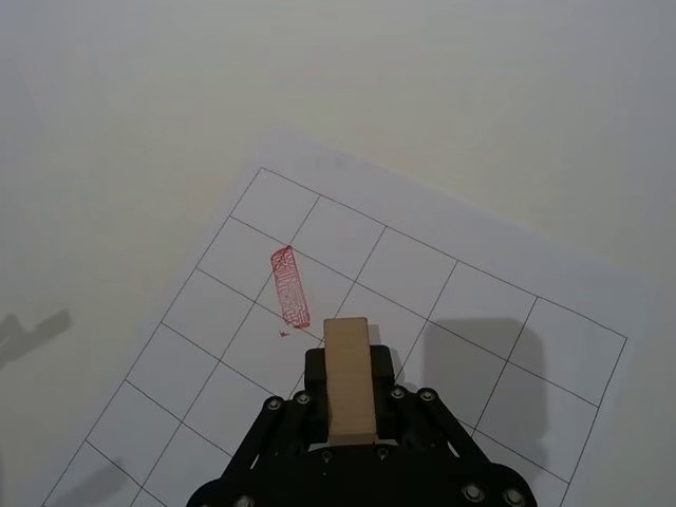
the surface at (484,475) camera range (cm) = 11.0
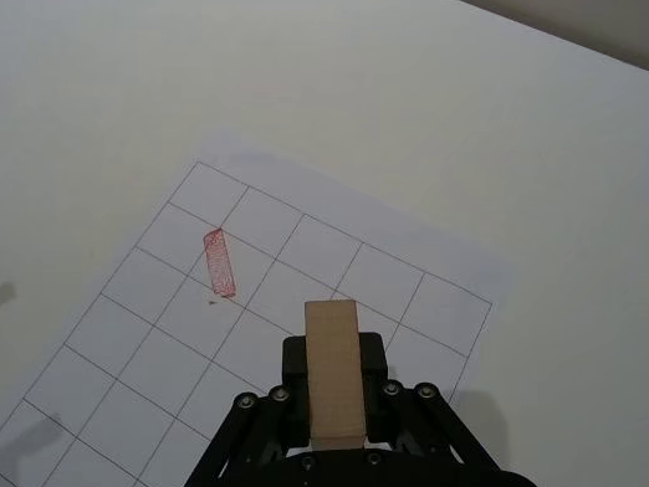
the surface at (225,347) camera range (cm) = 26.4
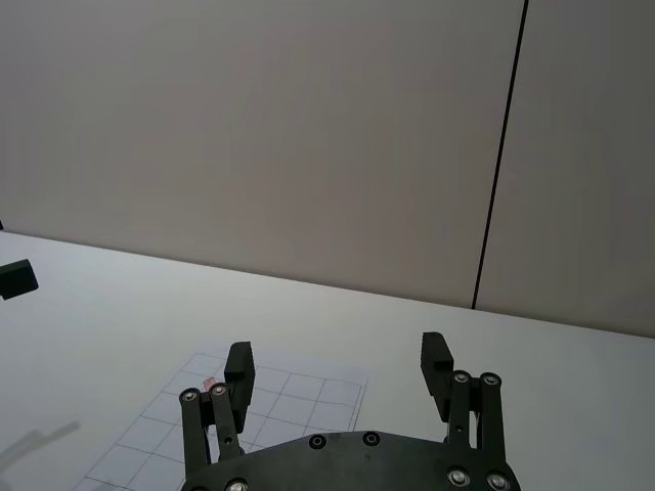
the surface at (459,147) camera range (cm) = 48.4
